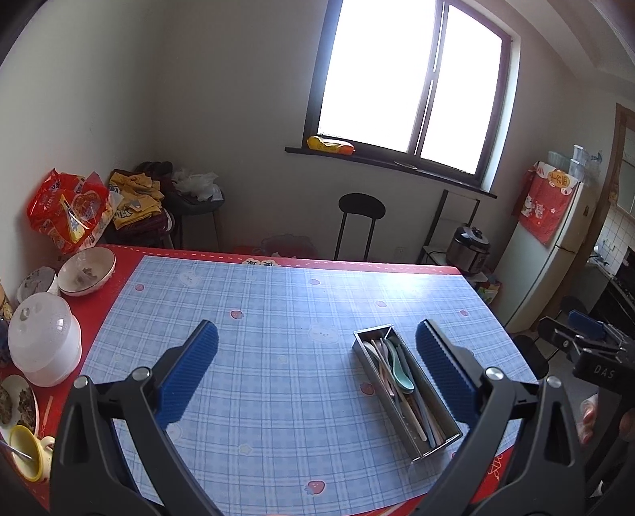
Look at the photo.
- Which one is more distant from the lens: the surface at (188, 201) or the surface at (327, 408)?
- the surface at (188, 201)
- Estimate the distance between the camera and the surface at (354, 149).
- about 1.23 m
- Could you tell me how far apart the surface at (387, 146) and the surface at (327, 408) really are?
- about 1.46 m
